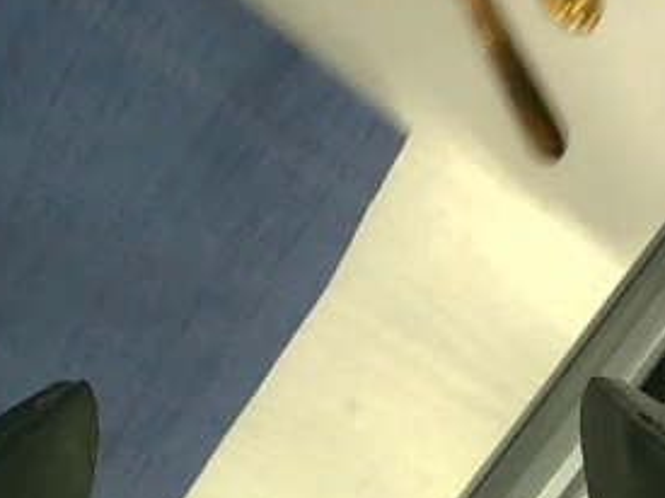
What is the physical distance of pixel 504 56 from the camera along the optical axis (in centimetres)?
23.8

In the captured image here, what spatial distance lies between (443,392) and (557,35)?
10.2 cm

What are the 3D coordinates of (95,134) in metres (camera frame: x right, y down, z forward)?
(-0.048, -0.023, 0.190)

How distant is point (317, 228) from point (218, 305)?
0.03 metres

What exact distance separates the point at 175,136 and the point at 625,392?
0.11 m

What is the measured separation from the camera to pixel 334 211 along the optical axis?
0.728ft

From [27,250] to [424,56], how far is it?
4.02 inches

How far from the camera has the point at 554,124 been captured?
254 mm

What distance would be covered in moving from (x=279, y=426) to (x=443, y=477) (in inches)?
2.58

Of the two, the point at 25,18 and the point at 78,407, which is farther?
the point at 25,18

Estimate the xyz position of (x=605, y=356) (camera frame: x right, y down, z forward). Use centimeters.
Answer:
(8.8, 3.5, 30.3)

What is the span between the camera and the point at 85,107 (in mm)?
188

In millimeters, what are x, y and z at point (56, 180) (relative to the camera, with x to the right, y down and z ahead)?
(-55, -14, 188)

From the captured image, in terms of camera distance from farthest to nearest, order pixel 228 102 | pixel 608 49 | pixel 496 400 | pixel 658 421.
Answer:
pixel 496 400, pixel 608 49, pixel 228 102, pixel 658 421

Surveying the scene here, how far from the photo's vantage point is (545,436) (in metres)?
0.30

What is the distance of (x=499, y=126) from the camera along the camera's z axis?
0.25 meters

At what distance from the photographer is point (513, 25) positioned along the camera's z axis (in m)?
0.24

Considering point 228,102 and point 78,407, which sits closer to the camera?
point 78,407

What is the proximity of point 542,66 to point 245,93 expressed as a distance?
87 millimetres

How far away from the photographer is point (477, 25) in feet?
0.76

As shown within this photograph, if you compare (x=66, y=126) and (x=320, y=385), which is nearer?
(x=66, y=126)

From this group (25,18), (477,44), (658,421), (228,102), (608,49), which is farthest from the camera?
(608,49)

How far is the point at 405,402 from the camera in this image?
0.26 metres
